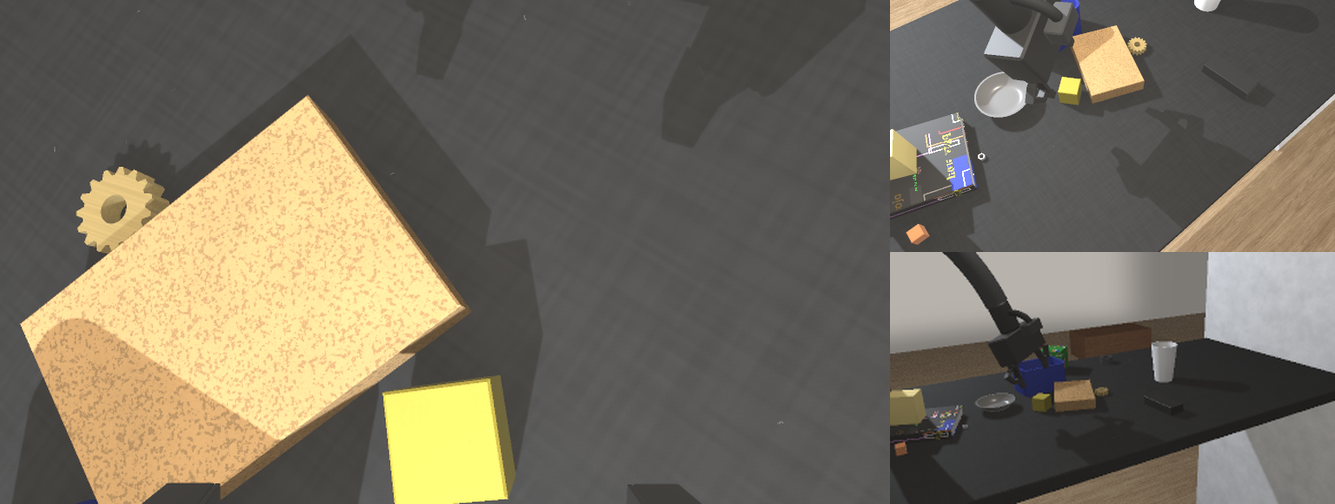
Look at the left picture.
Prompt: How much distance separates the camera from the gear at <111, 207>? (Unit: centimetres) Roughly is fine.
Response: Estimated at 22 centimetres.

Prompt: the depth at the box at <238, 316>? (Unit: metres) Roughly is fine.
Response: It's about 0.18 metres away.

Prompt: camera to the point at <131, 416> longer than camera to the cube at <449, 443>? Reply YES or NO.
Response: YES

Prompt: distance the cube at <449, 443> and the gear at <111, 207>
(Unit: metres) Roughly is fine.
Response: Roughly 0.17 metres in a straight line.

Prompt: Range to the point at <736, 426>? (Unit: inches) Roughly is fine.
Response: The camera is 7 inches from the point at <736, 426>.

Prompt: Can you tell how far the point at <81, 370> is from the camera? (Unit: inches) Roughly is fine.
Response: Estimated at 7 inches.

